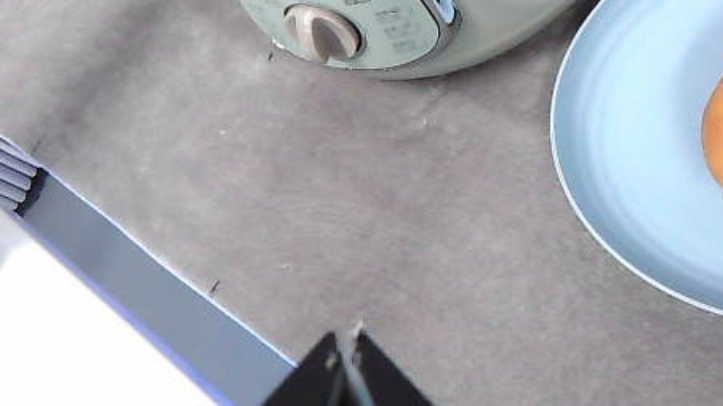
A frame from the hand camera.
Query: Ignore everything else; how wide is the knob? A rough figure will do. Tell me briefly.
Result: Best guess: 39 mm.
